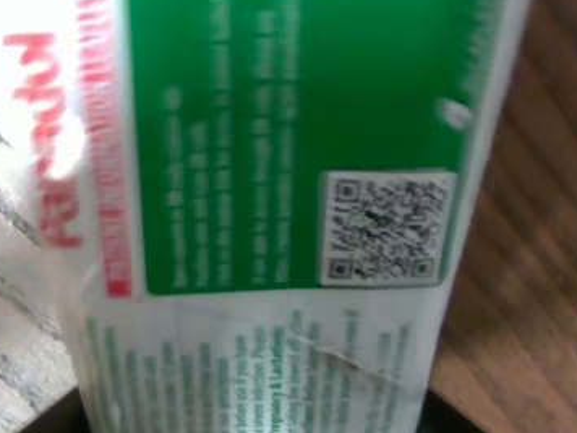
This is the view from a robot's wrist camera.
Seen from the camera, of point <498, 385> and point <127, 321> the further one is point <498, 385>.
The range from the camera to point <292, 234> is 6 centimetres.
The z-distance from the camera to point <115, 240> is 6 centimetres.
